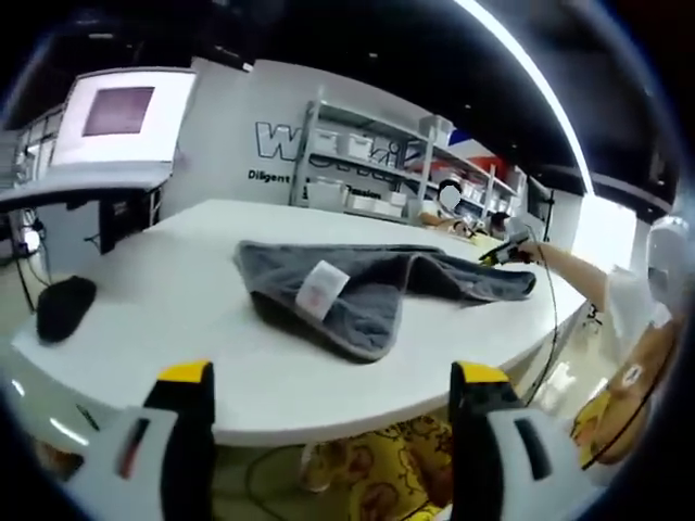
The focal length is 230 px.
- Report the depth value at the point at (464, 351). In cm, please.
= 22
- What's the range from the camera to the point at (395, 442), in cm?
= 32
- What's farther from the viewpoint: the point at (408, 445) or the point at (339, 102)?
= point at (339, 102)
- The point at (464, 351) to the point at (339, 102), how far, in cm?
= 321
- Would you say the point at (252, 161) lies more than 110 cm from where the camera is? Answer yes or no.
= Yes.
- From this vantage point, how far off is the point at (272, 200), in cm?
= 270
